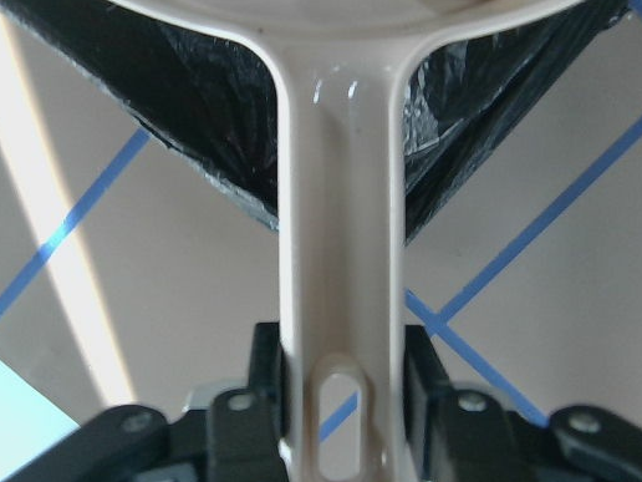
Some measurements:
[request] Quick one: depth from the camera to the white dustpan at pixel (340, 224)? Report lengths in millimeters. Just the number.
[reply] 147
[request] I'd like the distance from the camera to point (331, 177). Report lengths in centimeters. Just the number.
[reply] 14.7
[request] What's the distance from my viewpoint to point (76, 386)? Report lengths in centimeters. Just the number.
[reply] 41.6
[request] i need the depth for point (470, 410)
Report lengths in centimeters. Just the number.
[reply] 10.7
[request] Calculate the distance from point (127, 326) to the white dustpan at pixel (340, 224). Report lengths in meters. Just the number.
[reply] 0.303
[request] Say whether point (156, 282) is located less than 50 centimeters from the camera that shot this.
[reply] Yep.
